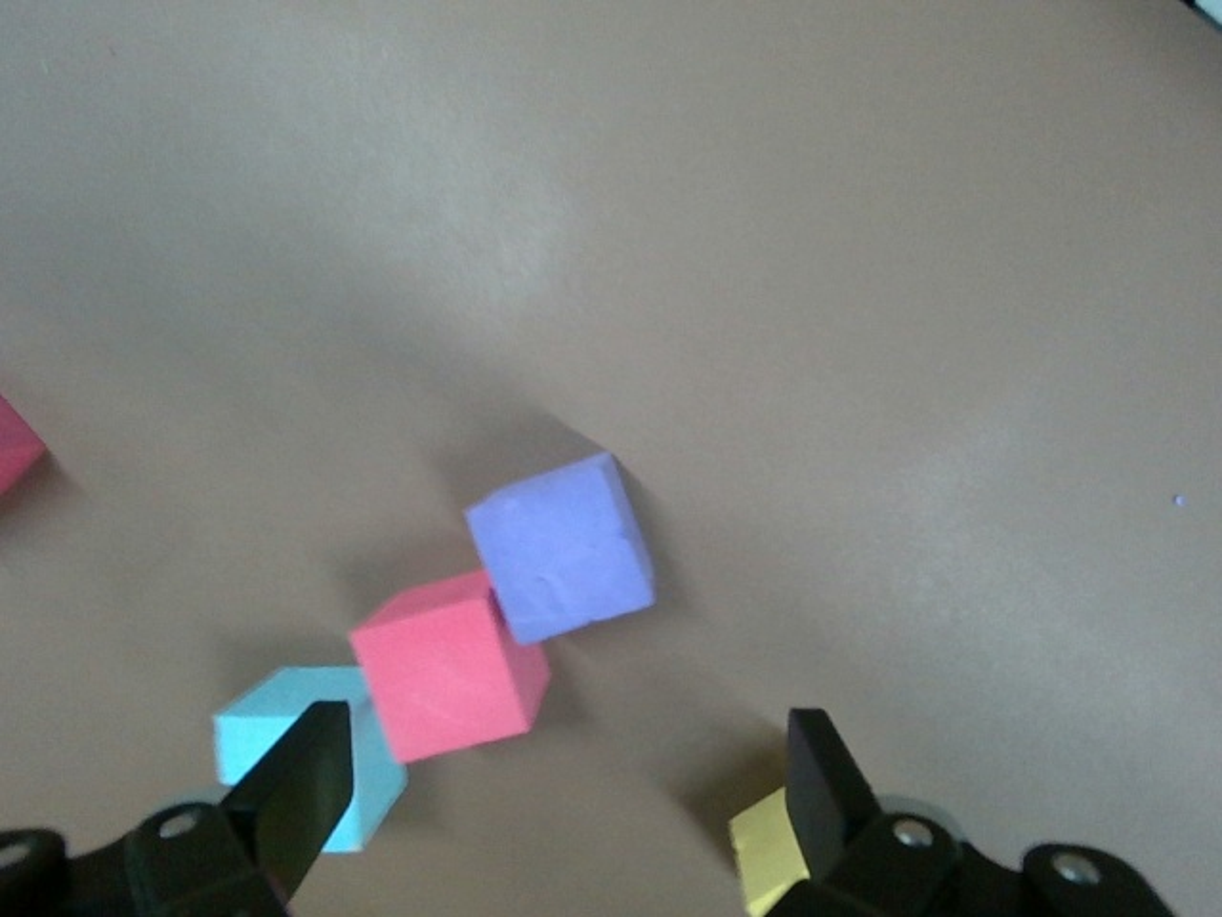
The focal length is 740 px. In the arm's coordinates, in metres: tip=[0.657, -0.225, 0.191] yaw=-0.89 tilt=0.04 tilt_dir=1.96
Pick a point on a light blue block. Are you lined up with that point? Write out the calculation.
Light blue block: at (264, 711)
Spot straight below the gripper: (604, 595)
Gap right in the image ≈ -0.148 m
Gap up in the image ≈ -0.050 m
Image right, in the arm's axes = (cos(yaw), sin(yaw)) = (cos(-0.89), sin(-0.89)) = (0.629, -0.777)
Image up, in the arm's axes = (-sin(yaw), cos(yaw)) = (0.777, 0.629)
Move = gap right × image right + gap up × image up = -0.148 × (0.629, -0.777) + (-0.050) × (0.777, 0.629) = (-0.132, 0.084) m
Target = tip + move = (0.657, -0.225) + (-0.132, 0.084) = (0.525, -0.141) m
Length of the move = √((-0.132)² + 0.084²) = 0.156 m
Lined up (within 0.02 m)? 0.156 ≥ 0.02, so no
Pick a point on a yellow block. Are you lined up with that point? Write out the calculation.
Yellow block: at (770, 860)
Spot straight below the gripper: (604, 595)
Gap right in the image ≈ 0.068 m
Gap up in the image ≈ -0.119 m
Image right, in the arm's axes = (cos(yaw), sin(yaw)) = (cos(-0.89), sin(-0.89)) = (0.629, -0.777)
Image up, in the arm's axes = (-sin(yaw), cos(yaw)) = (0.777, 0.629)
Move = gap right × image right + gap up × image up = 0.068 × (0.629, -0.777) + (-0.119) × (0.777, 0.629) = (-0.050, -0.128) m
Target = tip + move = (0.657, -0.225) + (-0.050, -0.128) = (0.607, -0.353) m
Length of the move = √((-0.050)² + (-0.128)²) = 0.137 m
Lined up (within 0.02 m)? 0.137 ≥ 0.02, so no
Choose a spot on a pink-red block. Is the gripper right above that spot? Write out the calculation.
Pink-red block: at (455, 686)
Spot straight below the gripper: (604, 595)
Gap right in the image ≈ -0.062 m
Gap up in the image ≈ -0.037 m
Image right, in the arm's axes = (cos(yaw), sin(yaw)) = (cos(-0.89), sin(-0.89)) = (0.629, -0.777)
Image up, in the arm's axes = (-sin(yaw), cos(yaw)) = (0.777, 0.629)
Move = gap right × image right + gap up × image up = -0.062 × (0.629, -0.777) + (-0.037) × (0.777, 0.629) = (-0.068, 0.025) m
Target = tip + move = (0.657, -0.225) + (-0.068, 0.025) = (0.589, -0.200) m
Length of the move = √((-0.068)² + 0.025²) = 0.072 m
Lined up (within 0.02 m)? 0.072 ≥ 0.02, so no
